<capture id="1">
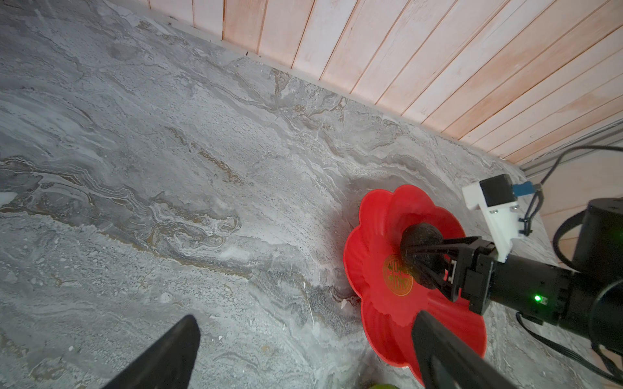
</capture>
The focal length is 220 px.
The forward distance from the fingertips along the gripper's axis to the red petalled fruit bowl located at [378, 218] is 23.7 cm.
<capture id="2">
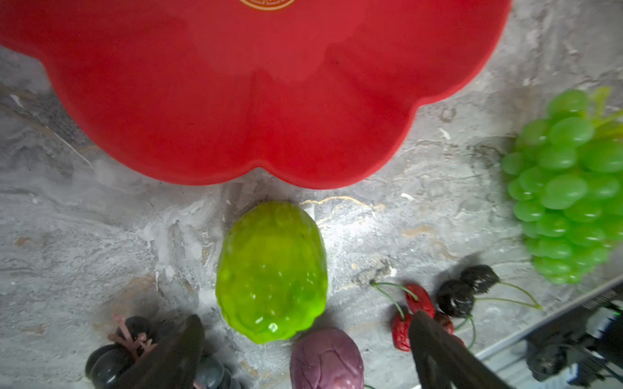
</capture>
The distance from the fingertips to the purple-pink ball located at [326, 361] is 8.6 cm.
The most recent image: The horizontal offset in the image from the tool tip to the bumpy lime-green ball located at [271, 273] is 1.5 cm left.
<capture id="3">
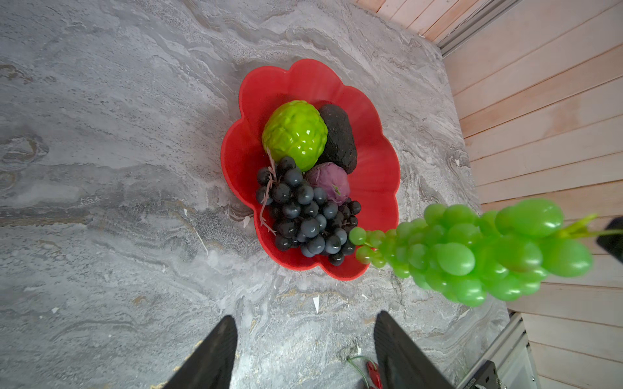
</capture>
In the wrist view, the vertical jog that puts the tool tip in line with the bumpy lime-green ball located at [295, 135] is 4.3 cm up.
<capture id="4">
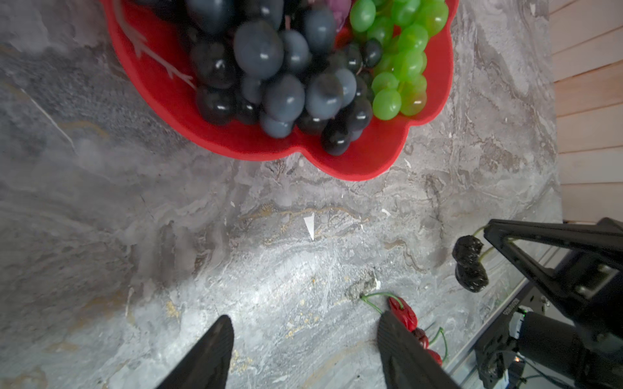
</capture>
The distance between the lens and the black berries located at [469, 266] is 21.1 cm.
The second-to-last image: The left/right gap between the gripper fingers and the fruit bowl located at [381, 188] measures 11.8 cm right.
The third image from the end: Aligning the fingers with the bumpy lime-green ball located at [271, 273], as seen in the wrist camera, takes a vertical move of 1.3 cm up.
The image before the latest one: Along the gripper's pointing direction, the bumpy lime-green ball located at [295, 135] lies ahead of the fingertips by 16.6 cm.
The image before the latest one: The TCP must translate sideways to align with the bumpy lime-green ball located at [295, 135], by 0.7 cm left.
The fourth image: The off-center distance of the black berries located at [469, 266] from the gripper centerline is 16.1 cm right.
